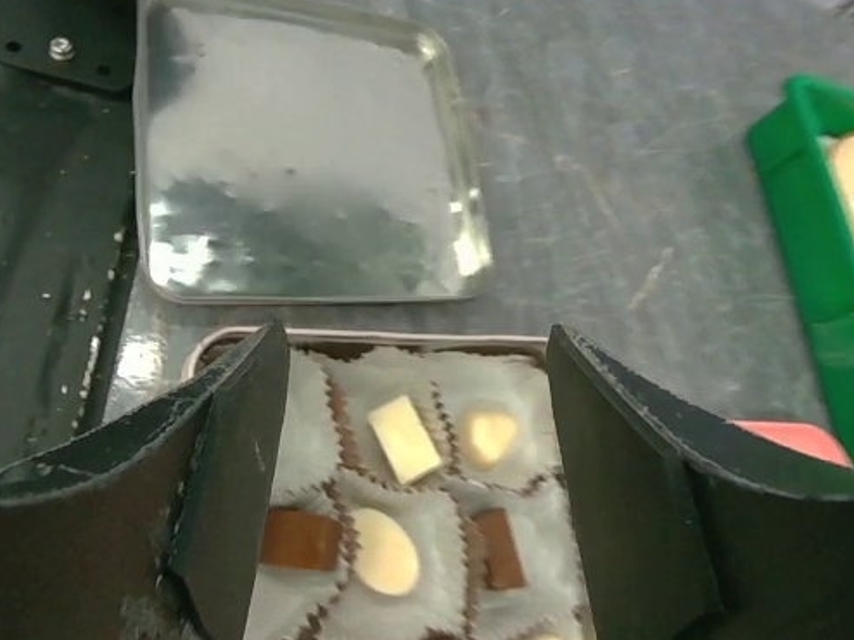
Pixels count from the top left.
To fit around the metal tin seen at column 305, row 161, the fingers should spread 193 mm.
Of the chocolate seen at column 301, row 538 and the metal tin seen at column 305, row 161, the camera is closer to the chocolate.
